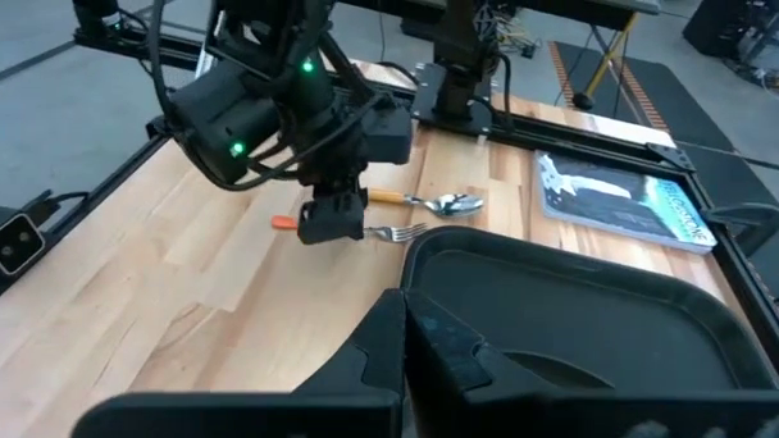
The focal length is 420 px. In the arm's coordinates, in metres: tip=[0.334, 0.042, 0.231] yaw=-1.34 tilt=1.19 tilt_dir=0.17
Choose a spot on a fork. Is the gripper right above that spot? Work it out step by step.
Fork: at (388, 233)
Spot straight below the gripper: below the picture
Gap right in the picture ≈ 0.052 m
Gap up in the picture ≈ 0.294 m
Picture right, in the arm's axes = (cos(yaw), sin(yaw)) = (cos(-1.34), sin(-1.34)) = (0.229, -0.973)
Picture up, in the arm's axes = (-sin(yaw), cos(yaw)) = (0.973, 0.229)
Move = gap right × picture right + gap up × picture up = 0.052 × (0.229, -0.973) + 0.294 × (0.973, 0.229) = (0.298, 0.017) m
Goal = tip + move = (0.334, 0.042) + (0.298, 0.017) = (0.632, 0.059) m
Distance to move = √(0.298² + 0.017²) = 0.298 m
Lined up (within 0.02 m)? 0.298 ≥ 0.02, so no
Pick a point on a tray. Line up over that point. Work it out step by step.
Tray: at (561, 308)
Spot straight below the gripper: below the picture
Gap right in the picture ≈ 0.238 m
Gap up in the picture ≈ 0.205 m
Picture right, in the arm's axes = (cos(yaw), sin(yaw)) = (cos(-1.34), sin(-1.34)) = (0.229, -0.973)
Picture up, in the arm's axes = (-sin(yaw), cos(yaw)) = (0.973, 0.229)
Move = gap right × picture right + gap up × picture up = 0.238 × (0.229, -0.973) + 0.205 × (0.973, 0.229) = (0.254, -0.185) m
Goal = tip + move = (0.334, 0.042) + (0.254, -0.185) = (0.588, -0.143) m
Distance to move = √(0.254² + (-0.185)²) = 0.314 m
Lined up before moving (within 0.02 m)? 0.314 ≥ 0.02, so no
